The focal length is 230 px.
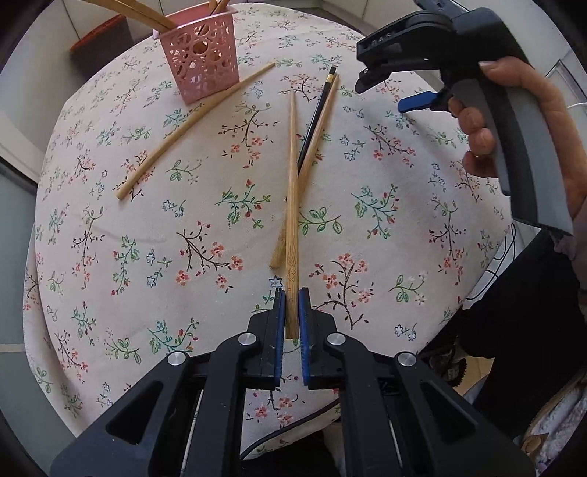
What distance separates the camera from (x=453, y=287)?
0.560ft

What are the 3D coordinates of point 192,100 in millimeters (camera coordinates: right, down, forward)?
(-113, -155, 202)

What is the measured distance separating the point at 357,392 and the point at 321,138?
202mm

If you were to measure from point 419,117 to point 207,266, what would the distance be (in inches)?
11.26

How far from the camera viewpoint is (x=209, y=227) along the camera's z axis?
0.170 m

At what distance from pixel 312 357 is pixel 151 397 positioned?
56 mm

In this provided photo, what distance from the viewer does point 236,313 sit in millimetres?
156

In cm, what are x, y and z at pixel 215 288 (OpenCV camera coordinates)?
(-5.8, 3.7, 15.9)

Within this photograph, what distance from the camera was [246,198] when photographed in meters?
0.178

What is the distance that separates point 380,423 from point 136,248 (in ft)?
0.662

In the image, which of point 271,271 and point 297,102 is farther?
point 297,102

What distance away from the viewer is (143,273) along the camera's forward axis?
0.157m

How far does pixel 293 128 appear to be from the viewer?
19.5 centimetres

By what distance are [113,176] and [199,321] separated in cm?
17.6

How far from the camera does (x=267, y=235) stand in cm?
17.2

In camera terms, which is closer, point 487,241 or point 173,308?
point 173,308

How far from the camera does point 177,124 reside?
7.71 inches

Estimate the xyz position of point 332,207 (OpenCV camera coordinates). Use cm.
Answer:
(3.2, -2.5, 18.1)

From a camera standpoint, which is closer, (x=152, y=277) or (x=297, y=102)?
(x=152, y=277)

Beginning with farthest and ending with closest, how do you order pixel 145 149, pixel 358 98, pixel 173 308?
pixel 358 98
pixel 145 149
pixel 173 308

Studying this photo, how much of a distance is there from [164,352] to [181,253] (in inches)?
3.26

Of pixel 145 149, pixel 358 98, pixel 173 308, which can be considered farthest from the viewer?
pixel 358 98

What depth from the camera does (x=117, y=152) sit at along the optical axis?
183 millimetres
